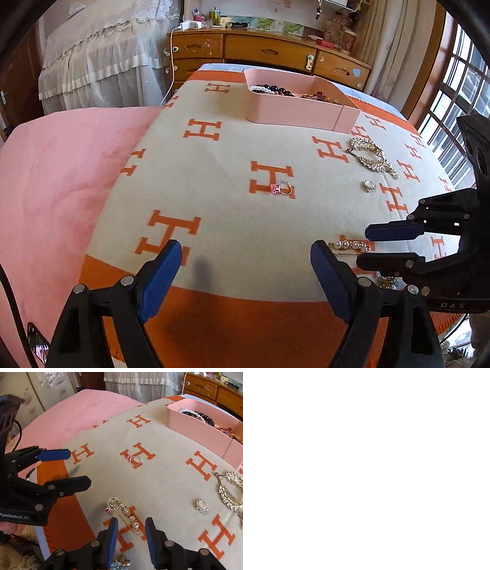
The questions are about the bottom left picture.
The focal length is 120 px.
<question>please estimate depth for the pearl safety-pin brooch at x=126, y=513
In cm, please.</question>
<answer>That's 13.9 centimeters.</answer>
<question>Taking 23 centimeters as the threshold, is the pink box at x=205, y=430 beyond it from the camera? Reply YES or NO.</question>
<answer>NO</answer>
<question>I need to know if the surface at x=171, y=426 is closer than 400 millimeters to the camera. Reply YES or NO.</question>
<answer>YES</answer>
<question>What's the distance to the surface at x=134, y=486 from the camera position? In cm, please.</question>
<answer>The depth is 16.0 centimeters.</answer>
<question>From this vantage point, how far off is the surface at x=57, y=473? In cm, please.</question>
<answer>21.6 centimeters from the camera.</answer>
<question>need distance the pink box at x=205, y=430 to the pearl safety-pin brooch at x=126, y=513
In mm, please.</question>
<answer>I get 188 millimeters.</answer>
